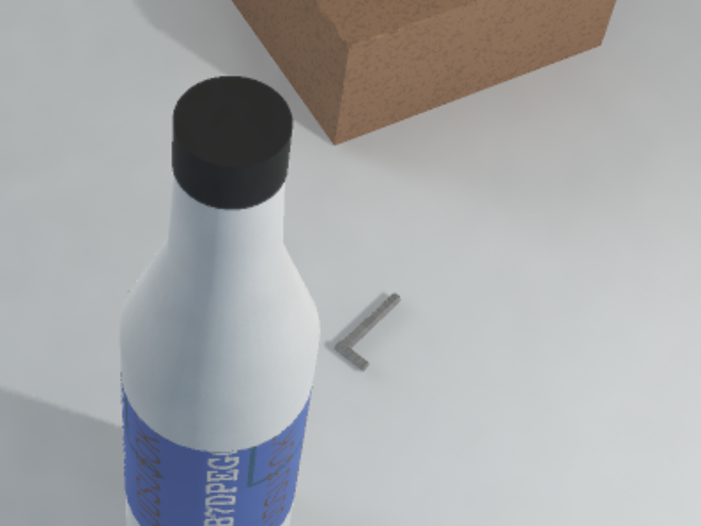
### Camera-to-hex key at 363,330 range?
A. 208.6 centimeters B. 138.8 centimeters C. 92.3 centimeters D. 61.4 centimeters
D

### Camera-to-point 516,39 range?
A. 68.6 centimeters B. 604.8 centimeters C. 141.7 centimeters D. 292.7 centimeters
A

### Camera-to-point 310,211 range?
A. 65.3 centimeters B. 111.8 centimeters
A

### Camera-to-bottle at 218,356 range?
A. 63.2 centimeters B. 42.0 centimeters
B

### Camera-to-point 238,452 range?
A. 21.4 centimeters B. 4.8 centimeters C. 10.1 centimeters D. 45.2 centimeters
D

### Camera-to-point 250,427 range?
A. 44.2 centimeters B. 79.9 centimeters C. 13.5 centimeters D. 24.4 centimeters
A

